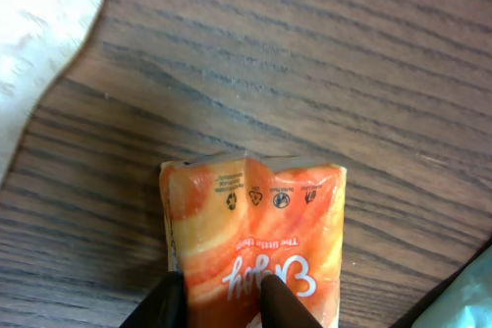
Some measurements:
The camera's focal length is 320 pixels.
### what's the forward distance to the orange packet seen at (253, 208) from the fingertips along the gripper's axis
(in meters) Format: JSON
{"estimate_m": 0.005}

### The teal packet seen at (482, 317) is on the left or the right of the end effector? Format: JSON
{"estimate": "right"}

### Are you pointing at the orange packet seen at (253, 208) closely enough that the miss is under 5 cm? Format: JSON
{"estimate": true}

